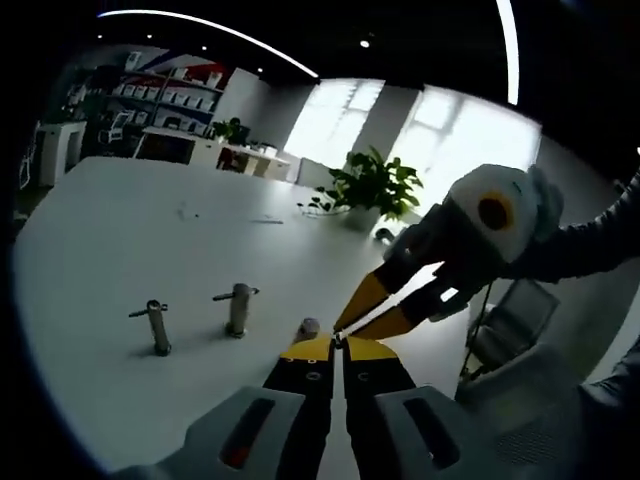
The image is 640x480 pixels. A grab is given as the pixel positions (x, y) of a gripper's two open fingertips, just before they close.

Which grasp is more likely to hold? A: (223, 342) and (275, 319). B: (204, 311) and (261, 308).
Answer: B

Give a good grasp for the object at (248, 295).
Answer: [[208, 320], [257, 302]]

